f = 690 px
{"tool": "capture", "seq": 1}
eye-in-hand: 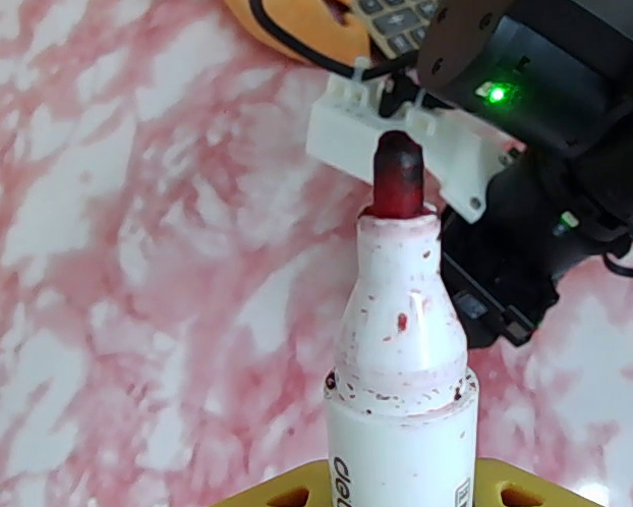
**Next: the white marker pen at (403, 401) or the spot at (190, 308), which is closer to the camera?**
white marker pen at (403, 401)

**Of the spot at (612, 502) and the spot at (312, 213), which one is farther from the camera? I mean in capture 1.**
spot at (312, 213)

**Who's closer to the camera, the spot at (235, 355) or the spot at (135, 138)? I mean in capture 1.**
spot at (235, 355)

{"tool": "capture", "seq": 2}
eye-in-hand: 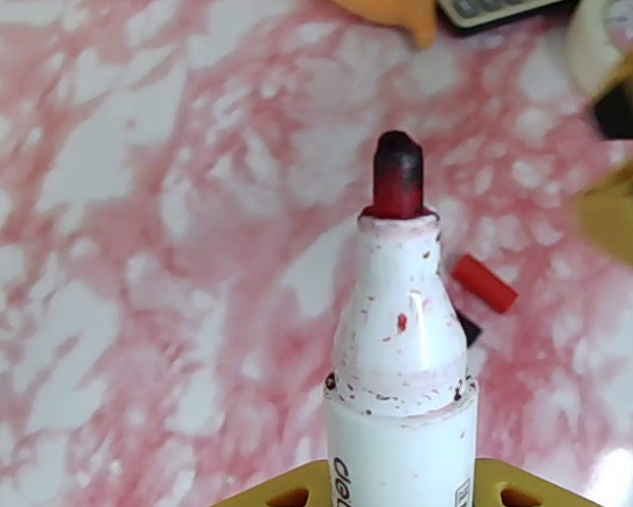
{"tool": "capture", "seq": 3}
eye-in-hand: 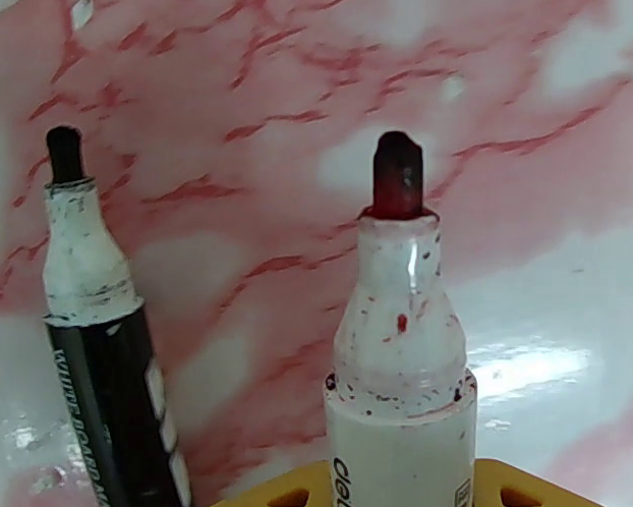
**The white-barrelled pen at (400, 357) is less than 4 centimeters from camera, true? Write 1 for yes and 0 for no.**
0

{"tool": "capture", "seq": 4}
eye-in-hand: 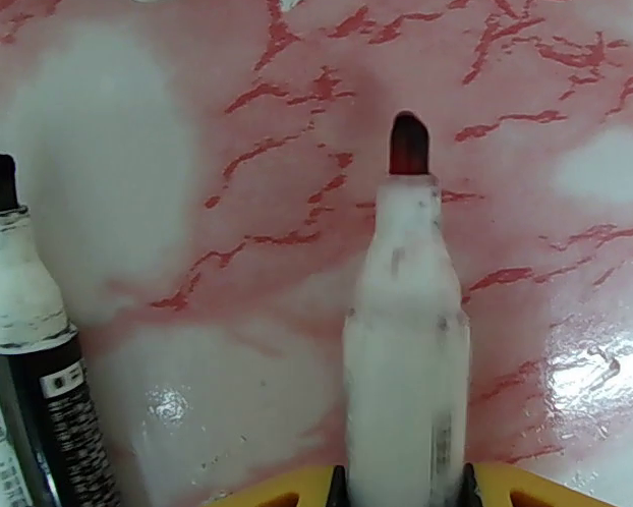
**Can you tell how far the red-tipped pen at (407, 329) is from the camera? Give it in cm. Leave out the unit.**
7.9

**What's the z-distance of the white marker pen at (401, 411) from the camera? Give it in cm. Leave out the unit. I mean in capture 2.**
6.2

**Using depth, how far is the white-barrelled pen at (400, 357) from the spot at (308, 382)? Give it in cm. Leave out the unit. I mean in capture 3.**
5.1

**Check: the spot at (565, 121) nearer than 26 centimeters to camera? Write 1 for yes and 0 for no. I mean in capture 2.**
0

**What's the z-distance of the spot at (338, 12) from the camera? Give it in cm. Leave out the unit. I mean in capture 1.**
49.7

